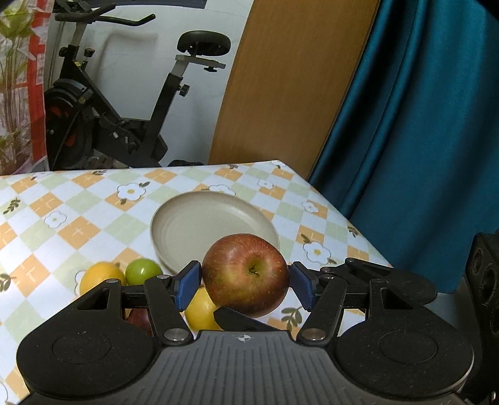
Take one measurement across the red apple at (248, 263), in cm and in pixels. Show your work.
True size ≈ 5.0 cm
Endpoints: (234, 309), (257, 236)
Apparent size = sqrt((257 - 234)^2 + (309 - 236)^2) = 77 px
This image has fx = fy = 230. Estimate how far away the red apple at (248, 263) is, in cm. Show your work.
Distance from the camera = focal length * true size / apparent size = 230 * 5.0 / 77 = 14.9 cm
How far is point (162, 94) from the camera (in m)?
0.822
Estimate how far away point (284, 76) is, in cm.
51.8
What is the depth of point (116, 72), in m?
0.966
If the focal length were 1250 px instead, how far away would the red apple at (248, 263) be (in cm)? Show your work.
Distance from the camera = focal length * true size / apparent size = 1250 * 5.0 / 77 = 81.2 cm
